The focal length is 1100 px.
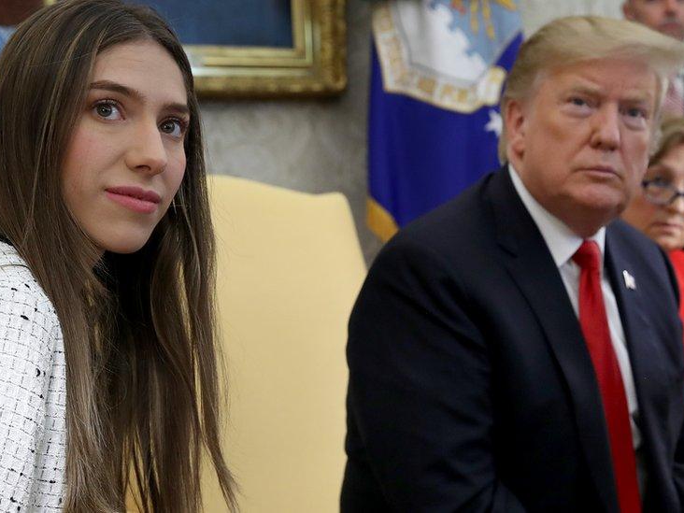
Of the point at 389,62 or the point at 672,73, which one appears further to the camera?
the point at 389,62

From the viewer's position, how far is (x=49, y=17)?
4.26 feet

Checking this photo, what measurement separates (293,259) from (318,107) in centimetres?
214

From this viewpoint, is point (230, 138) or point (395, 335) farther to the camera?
point (230, 138)

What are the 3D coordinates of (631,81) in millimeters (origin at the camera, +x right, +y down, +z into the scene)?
(558, -337, 2138)

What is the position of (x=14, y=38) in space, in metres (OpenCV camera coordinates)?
(-0.39, -0.26, 1.30)

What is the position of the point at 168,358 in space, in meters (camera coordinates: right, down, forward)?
(-0.24, 0.14, 1.50)

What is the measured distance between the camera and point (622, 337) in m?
2.13

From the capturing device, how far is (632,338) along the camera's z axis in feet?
6.89

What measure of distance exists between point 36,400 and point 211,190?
1.07m

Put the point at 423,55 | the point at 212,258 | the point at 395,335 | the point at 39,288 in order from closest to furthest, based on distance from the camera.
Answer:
the point at 39,288, the point at 212,258, the point at 395,335, the point at 423,55

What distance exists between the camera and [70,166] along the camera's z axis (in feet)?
4.13

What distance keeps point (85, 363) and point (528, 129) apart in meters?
1.20

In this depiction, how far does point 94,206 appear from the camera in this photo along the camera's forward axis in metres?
1.28

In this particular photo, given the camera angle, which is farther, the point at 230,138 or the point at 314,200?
the point at 230,138

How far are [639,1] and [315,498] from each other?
291cm

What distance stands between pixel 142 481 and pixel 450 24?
275 cm

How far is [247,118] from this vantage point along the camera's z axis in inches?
165

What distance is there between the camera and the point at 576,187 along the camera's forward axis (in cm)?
207

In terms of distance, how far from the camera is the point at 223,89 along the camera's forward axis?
13.3ft

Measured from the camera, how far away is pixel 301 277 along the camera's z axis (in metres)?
2.23

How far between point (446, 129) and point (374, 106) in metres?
0.27

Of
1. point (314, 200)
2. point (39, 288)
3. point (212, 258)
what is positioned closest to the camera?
point (39, 288)
